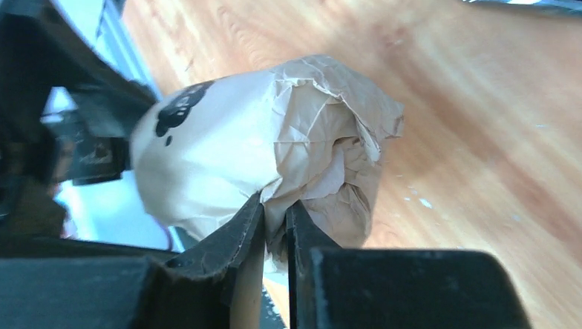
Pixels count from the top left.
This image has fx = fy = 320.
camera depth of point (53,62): 16.7 centimeters.
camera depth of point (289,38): 29.6 centimeters.
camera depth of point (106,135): 22.2 centimeters.
